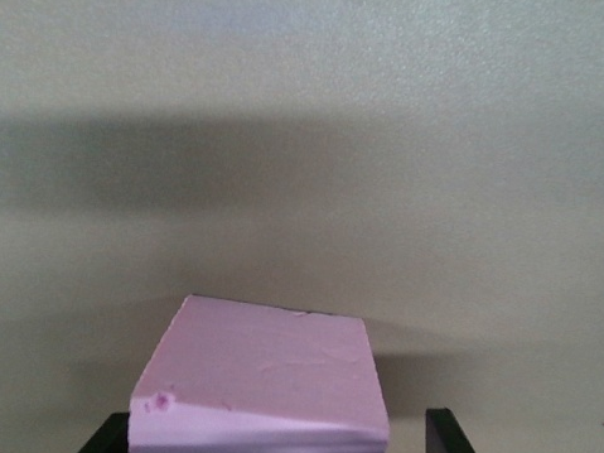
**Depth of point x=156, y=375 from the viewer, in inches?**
4.7

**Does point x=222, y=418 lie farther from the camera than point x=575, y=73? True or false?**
false

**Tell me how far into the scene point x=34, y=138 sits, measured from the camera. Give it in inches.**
6.0

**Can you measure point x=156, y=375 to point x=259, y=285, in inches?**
2.1

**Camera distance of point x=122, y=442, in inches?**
5.3

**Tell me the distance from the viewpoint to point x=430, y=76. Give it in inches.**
5.7

